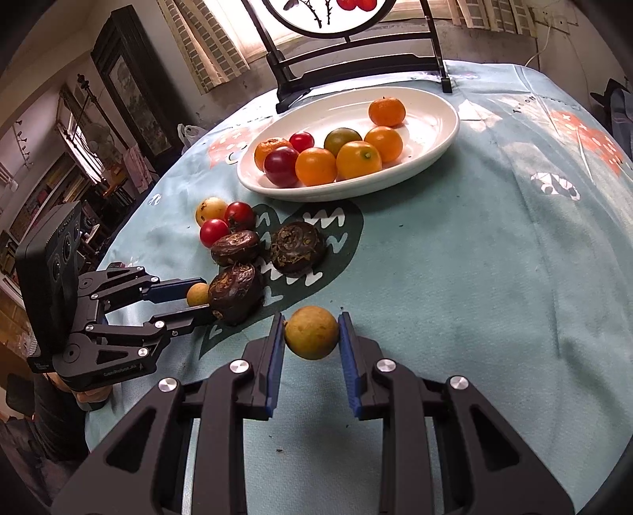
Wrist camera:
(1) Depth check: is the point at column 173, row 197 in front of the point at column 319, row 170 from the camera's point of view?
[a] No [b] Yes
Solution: a
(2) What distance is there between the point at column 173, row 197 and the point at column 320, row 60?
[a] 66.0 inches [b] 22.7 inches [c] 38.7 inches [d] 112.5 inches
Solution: c
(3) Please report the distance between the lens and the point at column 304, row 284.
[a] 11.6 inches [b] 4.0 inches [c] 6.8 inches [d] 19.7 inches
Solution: c
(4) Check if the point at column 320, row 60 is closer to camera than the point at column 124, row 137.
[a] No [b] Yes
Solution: b
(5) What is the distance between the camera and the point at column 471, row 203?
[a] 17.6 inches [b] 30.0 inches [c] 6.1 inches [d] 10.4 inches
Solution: c
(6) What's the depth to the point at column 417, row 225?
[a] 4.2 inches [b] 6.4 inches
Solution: b
